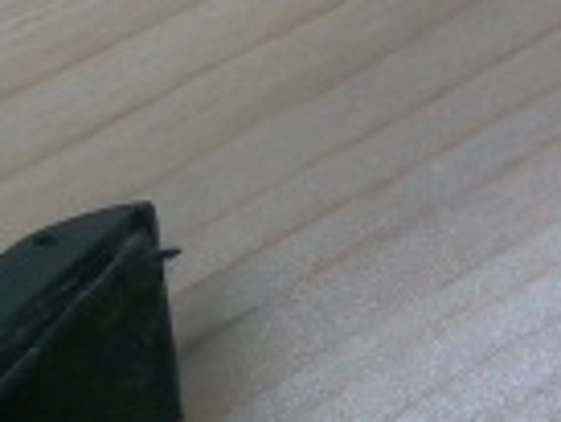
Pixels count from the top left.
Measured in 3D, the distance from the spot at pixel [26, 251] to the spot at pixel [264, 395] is 3.1 cm.
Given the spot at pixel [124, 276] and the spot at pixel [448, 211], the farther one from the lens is the spot at pixel [448, 211].
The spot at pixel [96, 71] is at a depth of 12.3 cm.
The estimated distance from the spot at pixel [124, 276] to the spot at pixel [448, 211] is 3.9 cm.
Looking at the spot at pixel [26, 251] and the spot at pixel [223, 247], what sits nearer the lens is the spot at pixel [26, 251].
